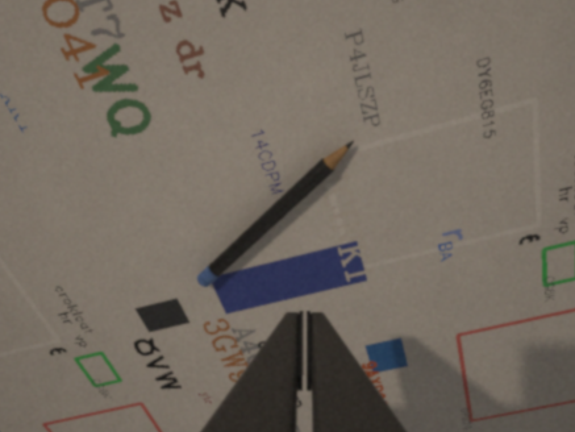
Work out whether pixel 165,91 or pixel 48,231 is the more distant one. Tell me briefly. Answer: Farther: pixel 48,231
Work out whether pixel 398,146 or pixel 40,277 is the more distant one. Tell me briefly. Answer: Farther: pixel 40,277
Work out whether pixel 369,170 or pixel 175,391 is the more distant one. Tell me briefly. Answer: Farther: pixel 175,391
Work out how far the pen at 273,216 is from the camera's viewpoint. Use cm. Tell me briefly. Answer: It's about 18.9 cm away.
